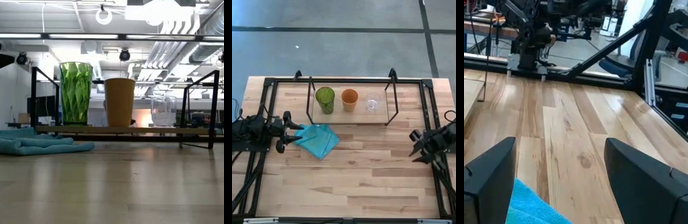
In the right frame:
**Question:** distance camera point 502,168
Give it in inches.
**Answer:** About 3.0 in.

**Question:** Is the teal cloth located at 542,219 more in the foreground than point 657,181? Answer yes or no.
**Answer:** No.

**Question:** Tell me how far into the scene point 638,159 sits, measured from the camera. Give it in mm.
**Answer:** About 87 mm.

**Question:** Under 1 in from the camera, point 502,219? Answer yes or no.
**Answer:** No.

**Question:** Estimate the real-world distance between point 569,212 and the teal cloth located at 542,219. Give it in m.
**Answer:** About 0.044 m.

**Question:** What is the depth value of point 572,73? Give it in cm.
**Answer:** About 76.3 cm.

